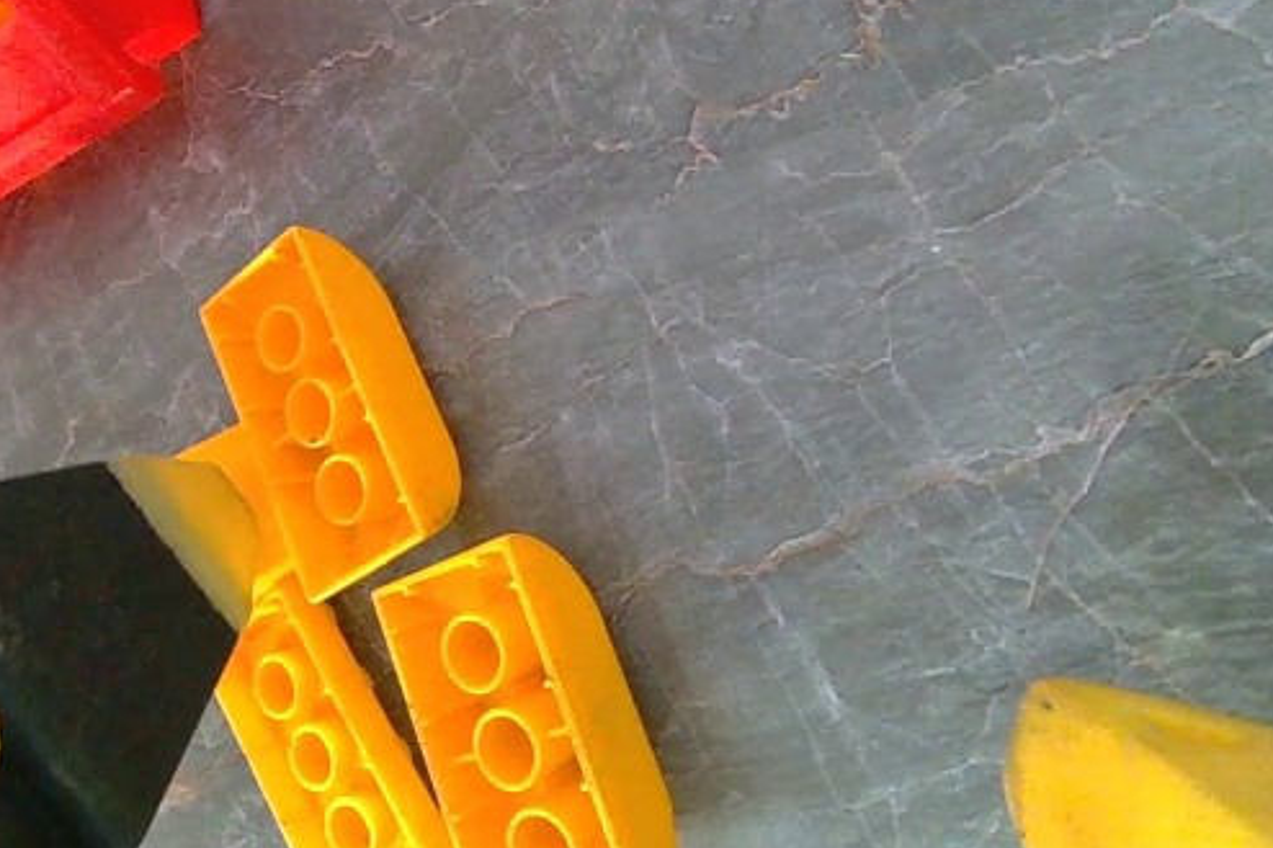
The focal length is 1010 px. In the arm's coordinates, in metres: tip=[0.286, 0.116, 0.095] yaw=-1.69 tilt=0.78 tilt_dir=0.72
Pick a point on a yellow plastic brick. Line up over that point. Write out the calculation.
Yellow plastic brick: pixel (555, 802)
Where the gripper would land: (803, 588)
Error right in the image: about -0.033 m
Error up in the image: about -0.034 m
Image right, in the arm's axes = (cos(yaw), sin(yaw)) = (cos(-1.69), sin(-1.69)) = (-0.119, -0.993)
Image up, in the arm's axes = (-sin(yaw), cos(yaw)) = (0.993, -0.119)
Move = error right * image right + error up * image up = -0.033 * (-0.119, -0.993) + (-0.034) * (0.993, -0.119) = (-0.030, 0.037) m
New position = tip + move = (0.286, 0.116) + (-0.030, 0.037) = (0.256, 0.153) m
Distance to move = sqrt((-0.030)^2 + 0.037^2) = 0.048 m
Lined up before moving (within 0.02 m)? 0.048 >= 0.02, so no
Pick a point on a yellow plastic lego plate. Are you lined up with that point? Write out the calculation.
Yellow plastic lego plate: pixel (362, 823)
Where the gripper would land: (803, 588)
Error right in the image: about -0.084 m
Error up in the image: about -0.053 m
Image right, in the arm's axes = (cos(yaw), sin(yaw)) = (cos(-1.69), sin(-1.69)) = (-0.119, -0.993)
Image up, in the arm's axes = (-sin(yaw), cos(yaw)) = (0.993, -0.119)
Move = error right * image right + error up * image up = -0.084 * (-0.119, -0.993) + (-0.053) * (0.993, -0.119) = (-0.043, 0.090) m
New position = tip + move = (0.286, 0.116) + (-0.043, 0.090) = (0.243, 0.206) m
Distance to move = sqrt((-0.043)^2 + 0.090^2) = 0.100 m
Lined up (within 0.02 m)? 0.100 >= 0.02, so no
